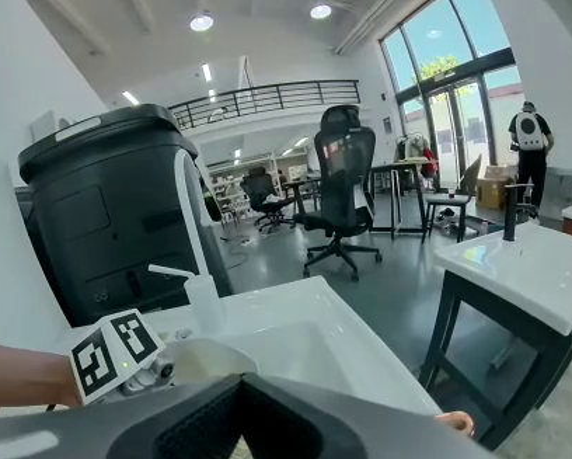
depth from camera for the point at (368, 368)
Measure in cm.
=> ~23.5 centimetres.
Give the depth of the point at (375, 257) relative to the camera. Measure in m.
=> ~1.817 metres.
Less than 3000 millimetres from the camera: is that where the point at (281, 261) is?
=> Yes.
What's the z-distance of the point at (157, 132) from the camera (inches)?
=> ~20.3 inches.
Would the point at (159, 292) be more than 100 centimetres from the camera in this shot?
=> No.
